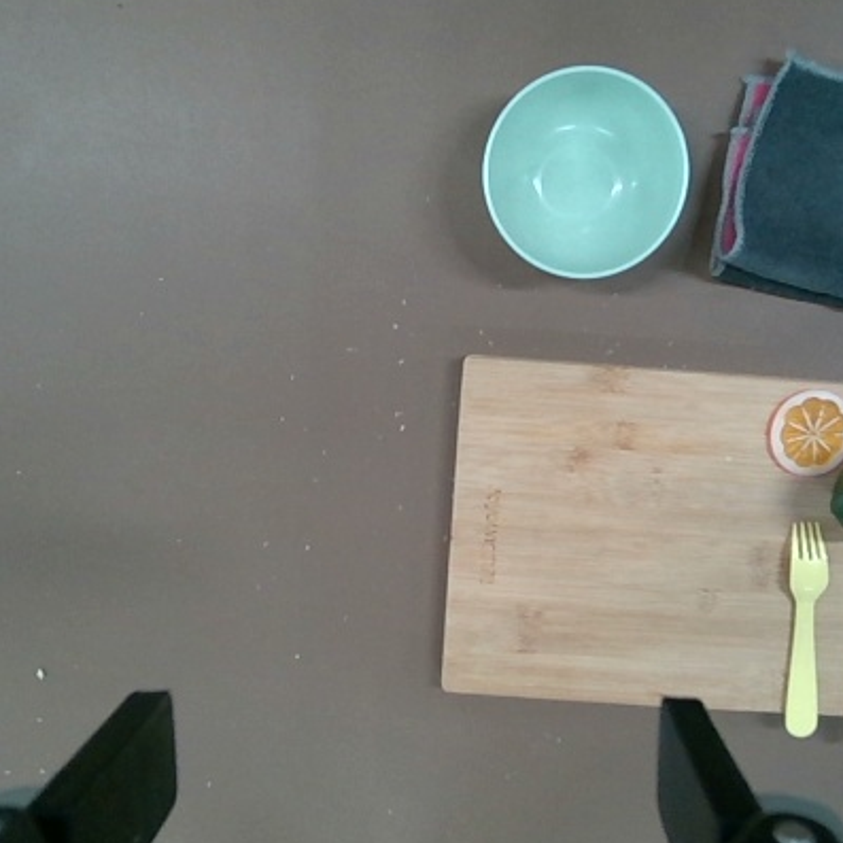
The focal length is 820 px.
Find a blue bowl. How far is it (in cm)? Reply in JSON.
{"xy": [585, 160], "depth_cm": 51.4}
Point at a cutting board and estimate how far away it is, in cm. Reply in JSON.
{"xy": [627, 510], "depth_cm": 55.4}
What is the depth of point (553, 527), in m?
0.557
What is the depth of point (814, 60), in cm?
51.8
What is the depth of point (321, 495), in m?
0.570
